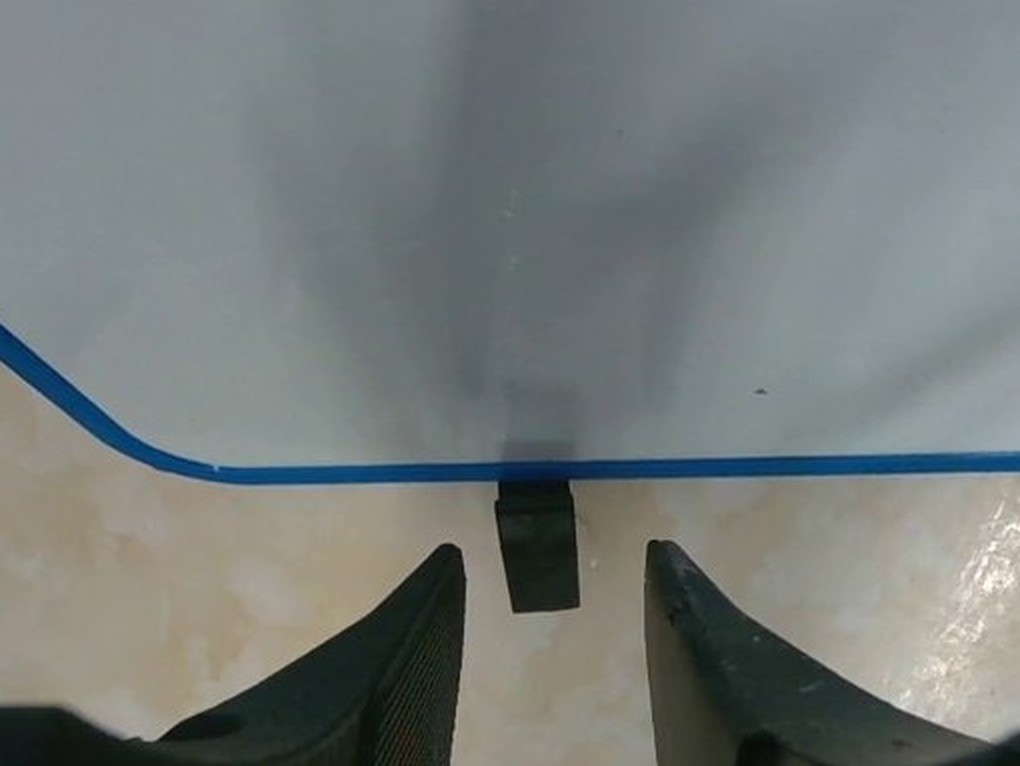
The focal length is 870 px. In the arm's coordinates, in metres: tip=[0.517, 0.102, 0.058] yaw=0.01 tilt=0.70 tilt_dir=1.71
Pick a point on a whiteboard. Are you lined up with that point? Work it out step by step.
Whiteboard: pixel (379, 225)
Going straight down, the gripper lands at: (559, 545)
Error right in the image: about -0.016 m
Error up in the image: about 0.053 m
Image right, in the arm's axes = (cos(yaw), sin(yaw)) = (cos(0.01), sin(0.01)) = (1.000, 0.010)
Image up, in the arm's axes = (-sin(yaw), cos(yaw)) = (-0.010, 1.000)
Move = error right * image right + error up * image up = -0.016 * (1.000, 0.010) + 0.053 * (-0.010, 1.000) = (-0.017, 0.053) m
Goal = tip + move = (0.517, 0.102) + (-0.017, 0.053) = (0.500, 0.155) m
Distance to move = sqrt((-0.017)^2 + 0.053^2) = 0.056 m
Lined up (within 0.02 m)? 0.056 >= 0.02, so no
